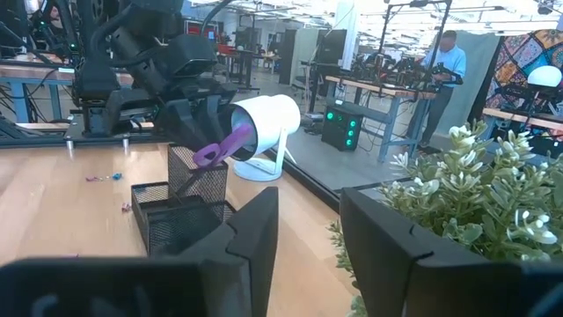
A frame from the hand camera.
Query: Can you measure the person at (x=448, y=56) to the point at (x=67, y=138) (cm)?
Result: around 377.1 cm
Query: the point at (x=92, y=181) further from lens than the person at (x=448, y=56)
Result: nope
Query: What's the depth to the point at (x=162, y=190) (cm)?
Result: around 45.4 cm
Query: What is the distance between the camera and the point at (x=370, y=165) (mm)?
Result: around 3363 mm
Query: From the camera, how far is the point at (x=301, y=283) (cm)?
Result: around 33.1 cm
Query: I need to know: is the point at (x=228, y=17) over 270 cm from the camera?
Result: yep
